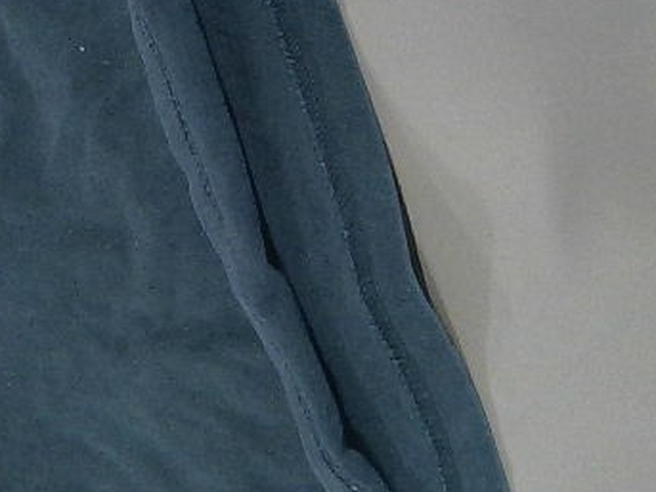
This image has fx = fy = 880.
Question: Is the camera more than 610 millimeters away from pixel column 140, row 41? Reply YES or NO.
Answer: NO.

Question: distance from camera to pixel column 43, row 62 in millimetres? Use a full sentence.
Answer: Pixel column 43, row 62 has a depth from the camera of 350 millimeters.

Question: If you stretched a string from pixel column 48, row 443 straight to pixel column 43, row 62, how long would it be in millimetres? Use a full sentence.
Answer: The real-world distance between pixel column 48, row 443 and pixel column 43, row 62 is approximately 173 millimeters.

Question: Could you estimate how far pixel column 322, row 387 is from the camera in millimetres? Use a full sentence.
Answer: In camera coordinates, pixel column 322, row 387 has a depth of 318 millimeters.

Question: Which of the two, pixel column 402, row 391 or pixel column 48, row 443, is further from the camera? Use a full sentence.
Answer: Depth comparison of pixel column 402, row 391 and pixel column 48, row 443: the farther is pixel column 48, row 443.

